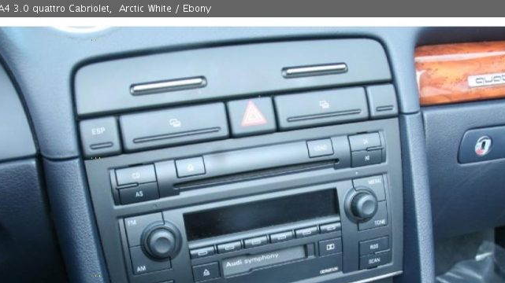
Give the true size of the radio display screen at (261, 214) along its longest axis. I need it in centimetres. Just the number.
11.8
need distance the radio display screen at (261, 214) to the center console at (244, 212)
I need it in centimetres. Just the number.
1.4
